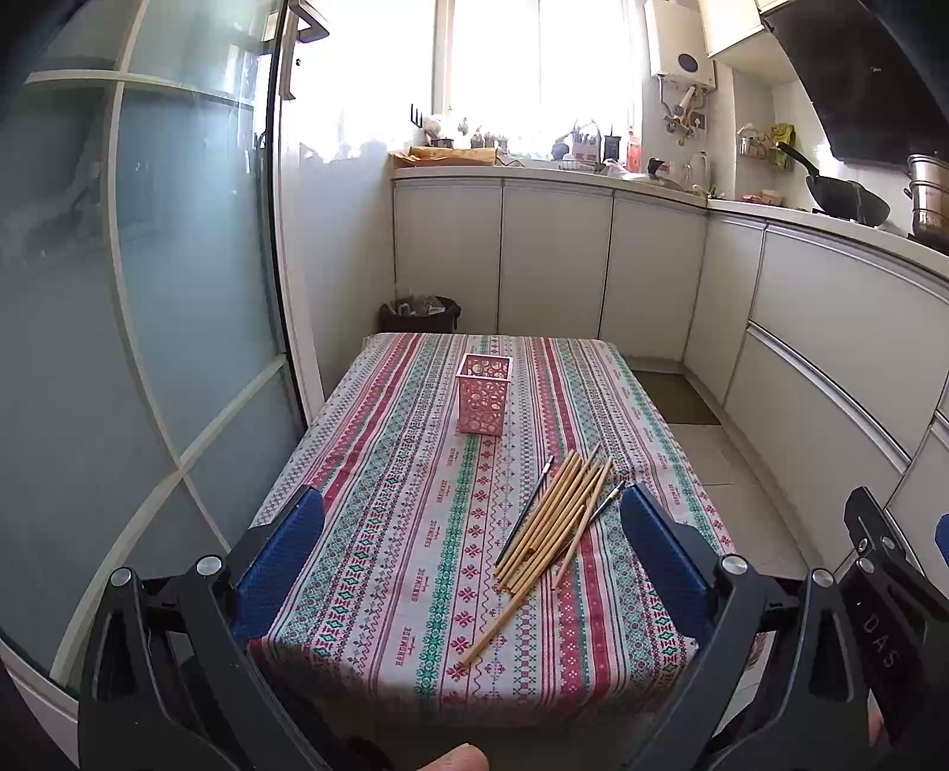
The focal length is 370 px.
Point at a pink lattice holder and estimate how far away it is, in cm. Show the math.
Position in the image: (486, 408)
Edge pixels: (477, 433), (485, 354)
Size in pixels = √((485 - 477)² + (433 - 354)²) = 79 px
Real size ≈ 12.2 cm
Distance = focal length × real size / size in pixels = 370 × 12.2 / 79 = 57.1 cm
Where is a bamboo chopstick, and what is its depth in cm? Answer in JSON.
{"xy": [581, 528], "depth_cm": 37.9}
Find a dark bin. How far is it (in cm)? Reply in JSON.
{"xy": [390, 322], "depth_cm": 116.4}
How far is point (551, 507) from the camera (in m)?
0.416
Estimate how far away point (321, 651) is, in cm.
24.0
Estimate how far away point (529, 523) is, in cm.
39.7
